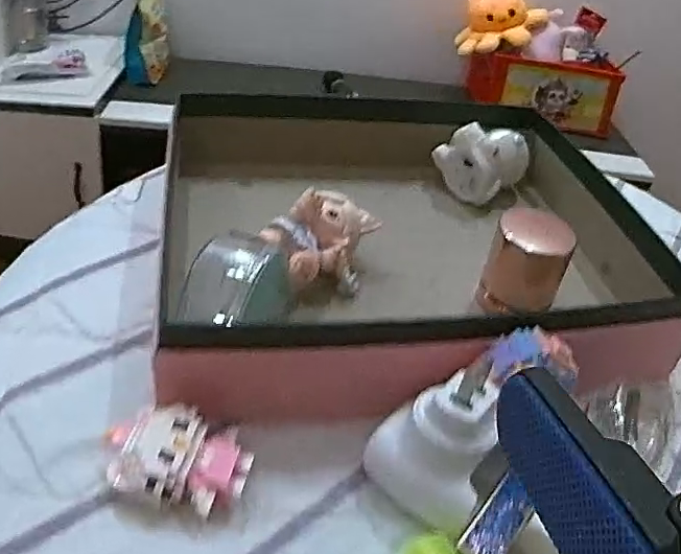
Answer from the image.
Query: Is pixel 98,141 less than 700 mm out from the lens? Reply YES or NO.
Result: NO.
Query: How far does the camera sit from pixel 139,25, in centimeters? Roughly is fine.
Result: Roughly 122 cm.
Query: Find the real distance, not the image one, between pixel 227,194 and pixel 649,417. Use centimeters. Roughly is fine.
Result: Roughly 30 cm.
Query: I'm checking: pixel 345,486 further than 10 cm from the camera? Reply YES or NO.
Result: YES.
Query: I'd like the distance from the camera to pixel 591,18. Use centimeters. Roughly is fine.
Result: Roughly 139 cm.
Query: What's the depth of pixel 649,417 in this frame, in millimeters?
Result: Roughly 314 mm.
